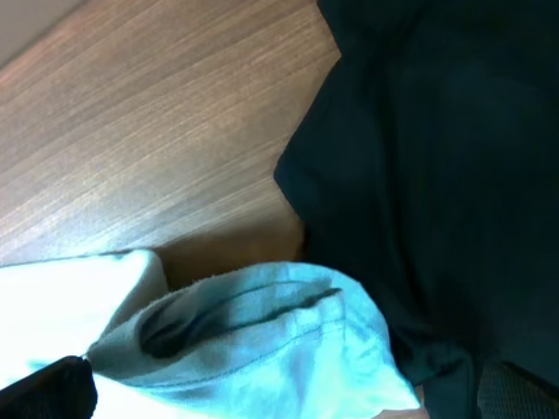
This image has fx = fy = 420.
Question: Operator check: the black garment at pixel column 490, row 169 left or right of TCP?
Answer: Right.

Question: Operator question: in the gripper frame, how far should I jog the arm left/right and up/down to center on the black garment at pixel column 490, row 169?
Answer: Right by 15.5 centimeters and down by 2.4 centimeters.

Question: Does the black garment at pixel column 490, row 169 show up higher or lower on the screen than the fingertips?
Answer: Higher.

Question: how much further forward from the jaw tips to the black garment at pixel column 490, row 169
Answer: ~24.0 centimeters.

